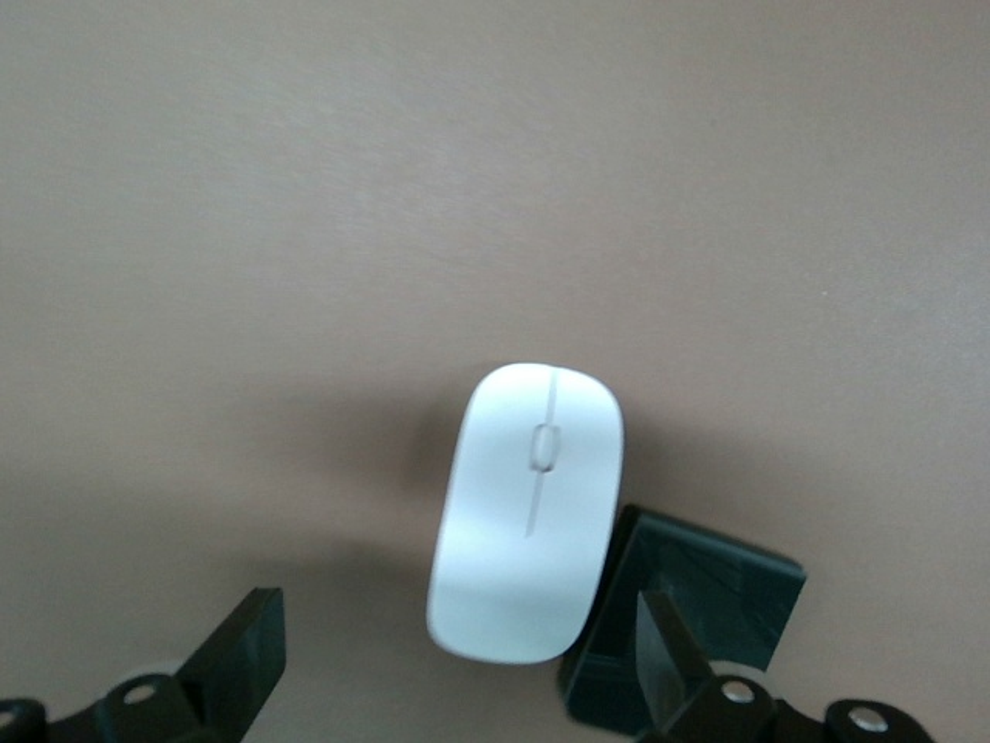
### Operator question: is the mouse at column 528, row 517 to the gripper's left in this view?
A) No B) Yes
A)

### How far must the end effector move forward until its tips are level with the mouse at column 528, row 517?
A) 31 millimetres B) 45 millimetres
B)

